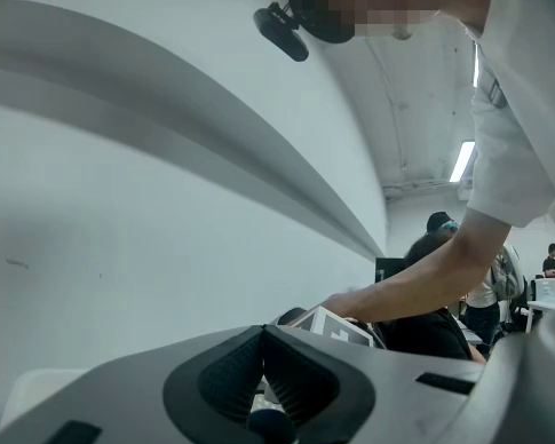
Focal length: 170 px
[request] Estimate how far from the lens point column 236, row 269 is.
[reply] The depth is 522 mm.
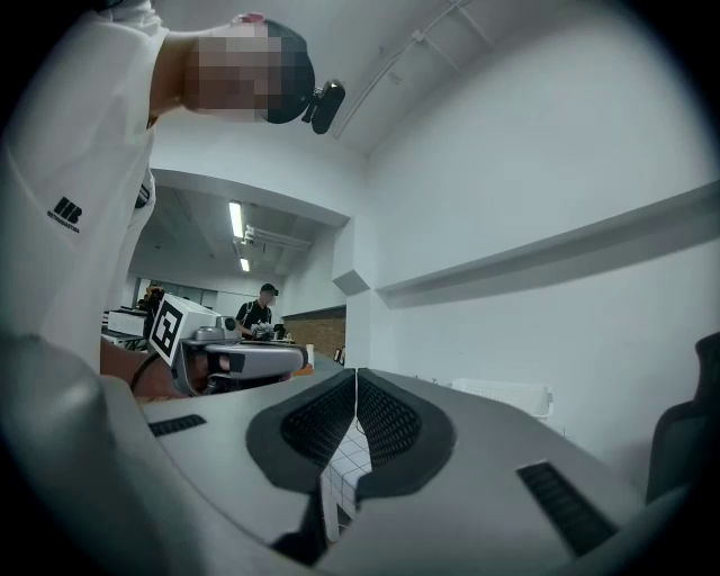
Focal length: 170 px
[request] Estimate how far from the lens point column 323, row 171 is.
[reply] The depth is 1538 mm.
